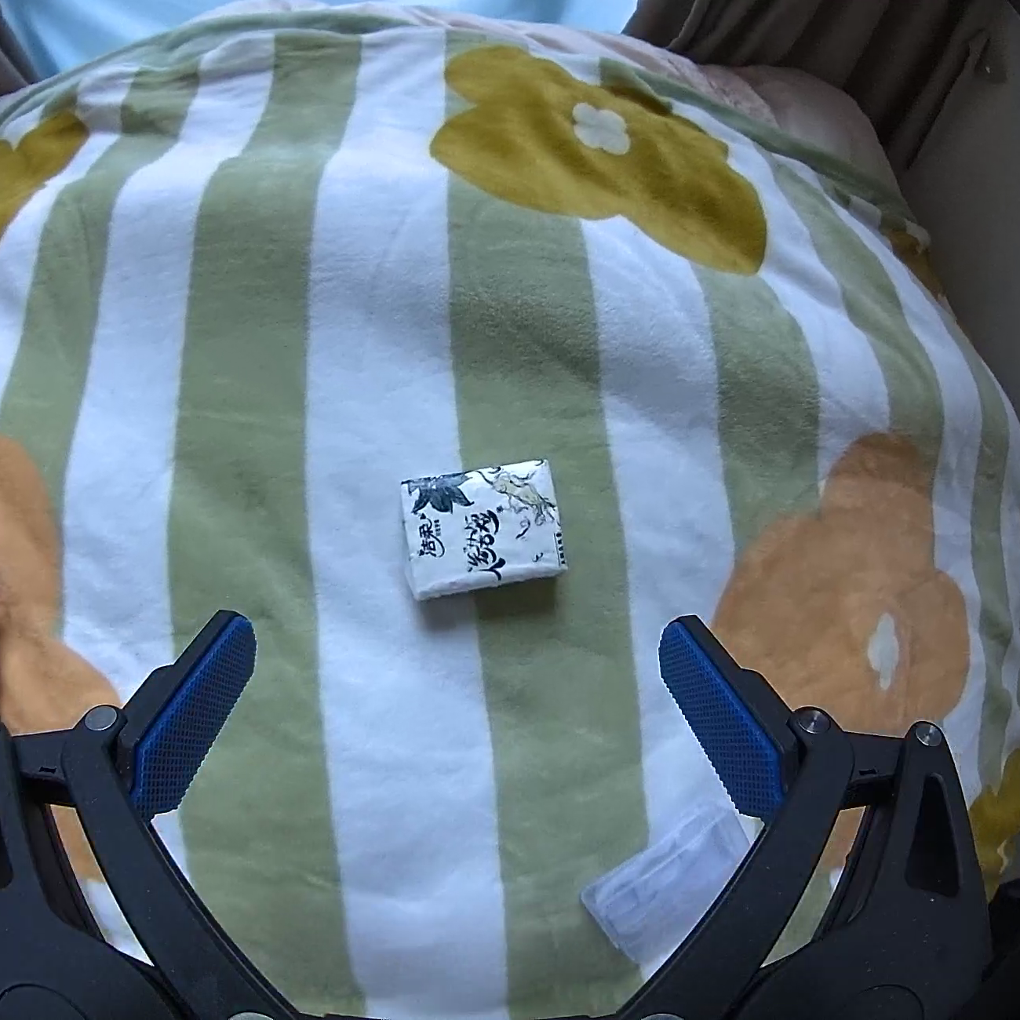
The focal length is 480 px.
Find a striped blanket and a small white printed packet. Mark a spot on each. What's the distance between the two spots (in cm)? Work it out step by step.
Striped blanket: pixel (194, 419), depth ≈ 20.8 cm
Small white printed packet: pixel (487, 526), depth ≈ 20.3 cm
Difference across the image ≈ 15.1 cm
Depth difference = 20.8 − 20.3 = 0.5 cm
Straight-line distance = √(difference across the image² + depth difference²) = √(15.1² + 0.5²) = 15.1 cm
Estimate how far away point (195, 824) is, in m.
0.175
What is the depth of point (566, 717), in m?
0.211
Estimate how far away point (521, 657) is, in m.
0.214
